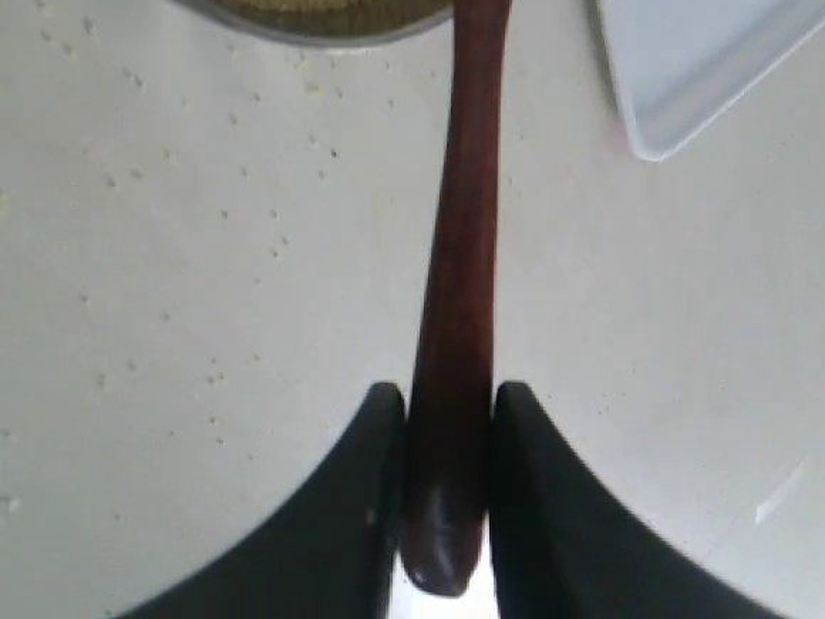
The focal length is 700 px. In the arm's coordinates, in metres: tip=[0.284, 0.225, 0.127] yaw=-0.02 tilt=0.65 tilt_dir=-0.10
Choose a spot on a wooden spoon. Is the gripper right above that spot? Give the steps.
Wooden spoon: at (453, 369)
Spot straight below the gripper: (177, 203)
Gap right in the picture ≈ -0.004 m
Gap up in the picture ≈ 0.018 m (as if seen from straight overhead; perspective puts the point's pixel below the landing spot)
Picture right, in the arm's axes = (cos(yaw), sin(yaw)) = (cos(-0.02), sin(-0.02)) = (1.000, -0.020)
Picture up, in the arm's axes = (-sin(yaw), cos(yaw)) = (0.020, 1.000)
Move = gap right × picture right + gap up × picture up = -0.004 × (1.000, -0.020) + 0.018 × (0.020, 1.000) = (-0.004, 0.018) m
Target = tip + move = (0.284, 0.225) + (-0.004, 0.018) = (0.280, 0.243) m
Length of the move = √((-0.004)² + 0.018²) = 0.018 m
Lined up (within 0.02 m)? 0.018 < 0.02, so yes
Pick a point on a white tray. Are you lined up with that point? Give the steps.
White tray: at (703, 13)
Spot straight below the gripper: (177, 203)
Gap right in the picture ≈ 0.262 m
Gap up in the picture ≈ 0.049 m
Picture right, in the arm's axes = (cos(yaw), sin(yaw)) = (cos(-0.02), sin(-0.02)) = (1.000, -0.020)
Picture up, in the arm's axes = (-sin(yaw), cos(yaw)) = (0.020, 1.000)
Move = gap right × picture right + gap up × picture up = 0.262 × (1.000, -0.020) + 0.049 × (0.020, 1.000) = (0.263, 0.044) m
Target = tip + move = (0.284, 0.225) + (0.263, 0.044) = (0.547, 0.269) m
Length of the move = √(0.263² + 0.044²) = 0.267 m
Lined up (within 0.02 m)? 0.267 ≥ 0.02, so no
